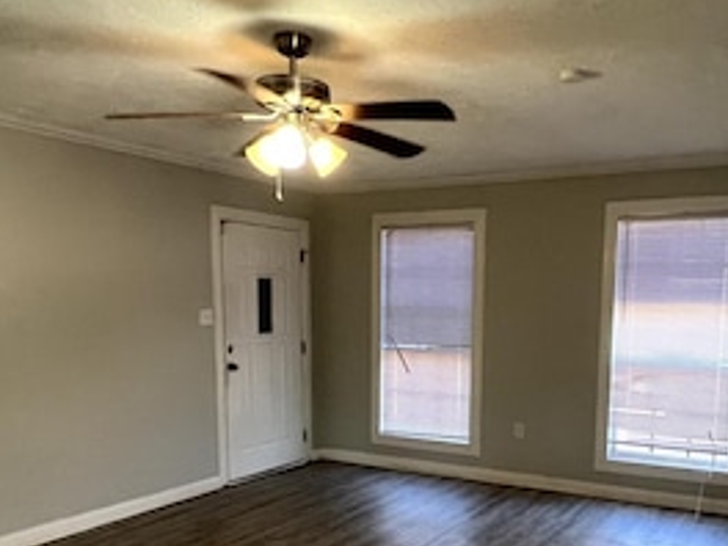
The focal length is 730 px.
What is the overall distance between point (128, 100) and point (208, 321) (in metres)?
1.93

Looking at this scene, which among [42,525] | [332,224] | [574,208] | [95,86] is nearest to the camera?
[95,86]

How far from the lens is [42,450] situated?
4.44 meters

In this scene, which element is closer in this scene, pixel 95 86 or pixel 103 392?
pixel 95 86

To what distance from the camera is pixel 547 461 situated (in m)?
5.26

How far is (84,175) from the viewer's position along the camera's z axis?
476cm

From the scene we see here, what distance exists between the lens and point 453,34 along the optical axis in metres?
2.80

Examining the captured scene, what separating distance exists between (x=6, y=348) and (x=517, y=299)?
333 centimetres

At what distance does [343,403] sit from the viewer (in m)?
6.34

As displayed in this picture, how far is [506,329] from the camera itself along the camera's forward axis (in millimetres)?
5506

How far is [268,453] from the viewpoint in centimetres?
594

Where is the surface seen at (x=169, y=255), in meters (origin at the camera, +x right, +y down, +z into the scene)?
(-1.26, -0.06, 5.22)

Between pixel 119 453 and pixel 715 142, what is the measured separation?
4184mm

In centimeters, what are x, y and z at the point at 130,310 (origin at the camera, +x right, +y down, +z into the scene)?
(-145, 30, 496)

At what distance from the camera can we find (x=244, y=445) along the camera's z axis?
18.8 feet

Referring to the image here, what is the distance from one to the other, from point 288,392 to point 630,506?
2932mm

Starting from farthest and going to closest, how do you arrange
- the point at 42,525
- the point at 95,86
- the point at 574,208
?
the point at 574,208, the point at 42,525, the point at 95,86

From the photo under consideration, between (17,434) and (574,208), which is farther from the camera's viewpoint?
(574,208)

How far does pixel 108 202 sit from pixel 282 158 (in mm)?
2274

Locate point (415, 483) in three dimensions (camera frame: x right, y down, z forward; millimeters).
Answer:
(421, 1693, 5550)

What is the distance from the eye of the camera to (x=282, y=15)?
272 centimetres

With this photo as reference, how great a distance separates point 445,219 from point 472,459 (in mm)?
1917

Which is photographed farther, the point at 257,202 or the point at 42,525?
the point at 257,202
